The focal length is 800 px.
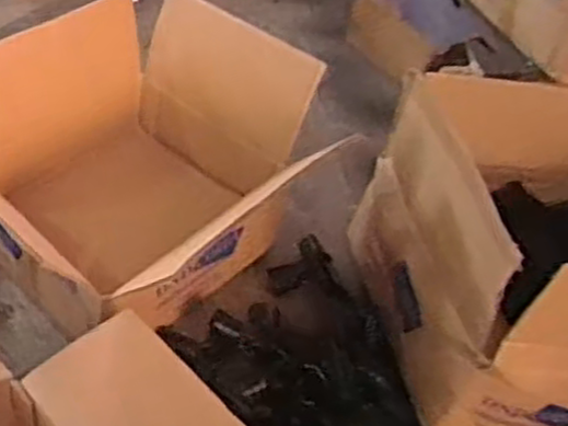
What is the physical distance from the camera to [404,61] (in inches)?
60.96

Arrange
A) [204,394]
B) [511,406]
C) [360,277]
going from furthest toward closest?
1. [360,277]
2. [511,406]
3. [204,394]

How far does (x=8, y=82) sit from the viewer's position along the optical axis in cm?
96.4

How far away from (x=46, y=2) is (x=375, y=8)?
62.8cm

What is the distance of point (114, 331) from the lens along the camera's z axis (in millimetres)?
765

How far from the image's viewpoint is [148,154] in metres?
1.138

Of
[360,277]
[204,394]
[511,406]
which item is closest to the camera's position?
[204,394]

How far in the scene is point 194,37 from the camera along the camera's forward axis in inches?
41.70

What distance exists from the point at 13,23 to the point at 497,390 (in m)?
1.027

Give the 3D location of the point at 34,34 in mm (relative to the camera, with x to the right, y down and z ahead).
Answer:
(-309, -225, 963)

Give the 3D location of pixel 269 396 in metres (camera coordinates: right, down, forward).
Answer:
(-0.022, 0.204, 0.937)

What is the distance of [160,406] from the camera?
709 mm

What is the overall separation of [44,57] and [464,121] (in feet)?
2.084

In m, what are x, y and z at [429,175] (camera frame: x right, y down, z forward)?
(0.149, -0.043, 0.961)

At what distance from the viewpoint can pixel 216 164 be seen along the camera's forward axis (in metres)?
1.123

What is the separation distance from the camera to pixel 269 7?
1.562m

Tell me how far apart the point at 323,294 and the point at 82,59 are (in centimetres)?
43.5

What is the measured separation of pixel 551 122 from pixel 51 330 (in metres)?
0.707

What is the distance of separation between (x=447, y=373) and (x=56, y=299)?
42.9 cm

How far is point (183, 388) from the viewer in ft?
2.393

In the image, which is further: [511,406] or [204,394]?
[511,406]
